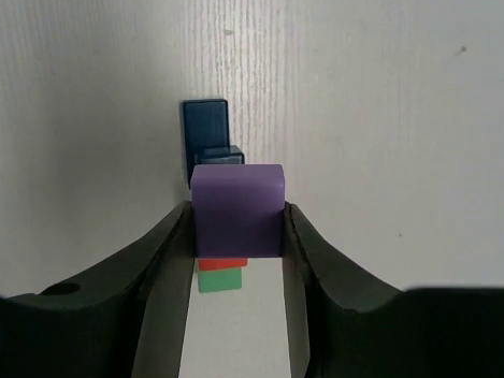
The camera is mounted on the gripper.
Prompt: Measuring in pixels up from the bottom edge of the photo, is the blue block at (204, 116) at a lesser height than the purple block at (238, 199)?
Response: no

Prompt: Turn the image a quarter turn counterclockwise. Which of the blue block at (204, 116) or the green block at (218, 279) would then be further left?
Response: the blue block

